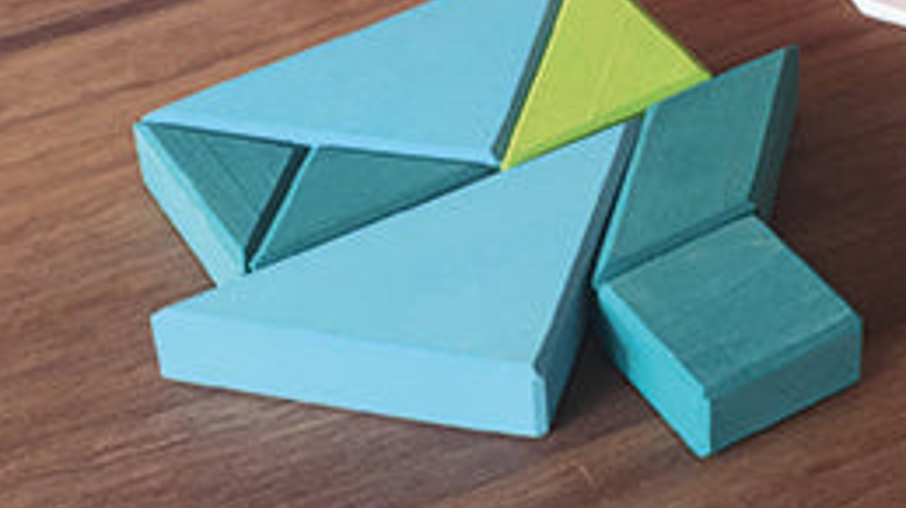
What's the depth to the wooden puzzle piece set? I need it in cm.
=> 67.0 cm
